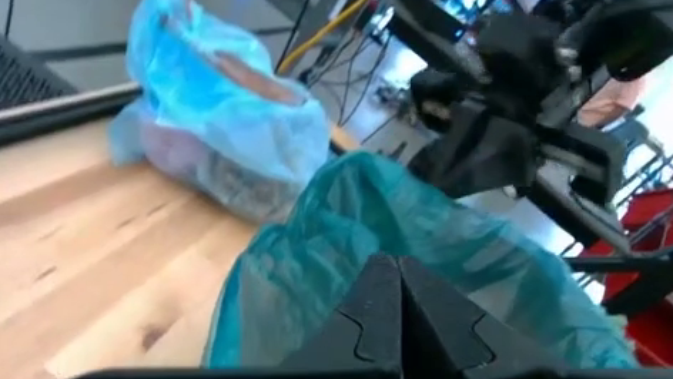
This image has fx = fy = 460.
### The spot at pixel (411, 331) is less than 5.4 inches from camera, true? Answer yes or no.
yes

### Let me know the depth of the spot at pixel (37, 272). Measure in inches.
approx. 14.7 inches

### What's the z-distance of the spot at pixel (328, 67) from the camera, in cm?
approx. 318.6 centimetres

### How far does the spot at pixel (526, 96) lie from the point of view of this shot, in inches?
approx. 12.5 inches

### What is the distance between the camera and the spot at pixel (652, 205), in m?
approx. 2.199 metres

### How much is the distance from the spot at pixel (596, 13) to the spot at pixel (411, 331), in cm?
approx. 31.6 centimetres

